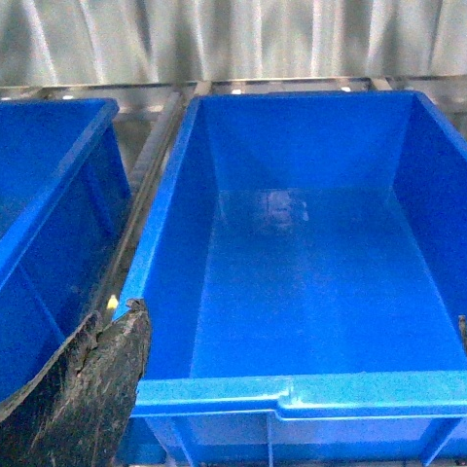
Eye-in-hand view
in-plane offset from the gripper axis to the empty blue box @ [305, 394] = 0.9 centimeters right, 12.0 centimeters down
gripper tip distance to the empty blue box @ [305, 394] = 14.1 centimeters
